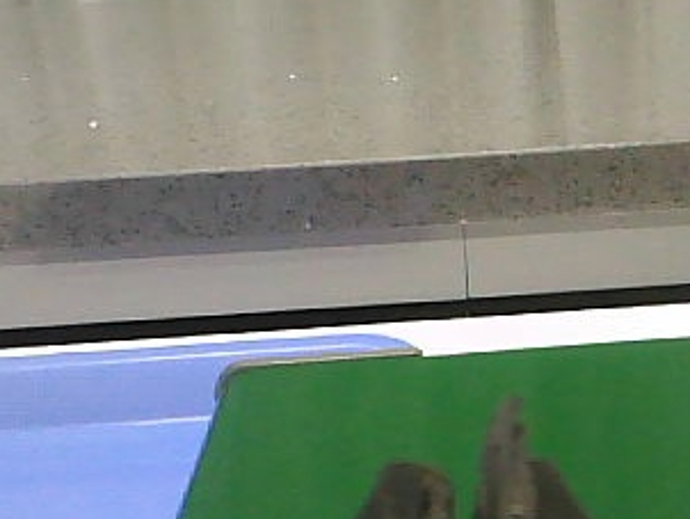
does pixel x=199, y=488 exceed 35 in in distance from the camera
nope

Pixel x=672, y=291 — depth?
62.0 cm

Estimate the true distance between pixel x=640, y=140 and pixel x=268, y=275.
21.8 cm

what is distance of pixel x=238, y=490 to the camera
36.7 cm

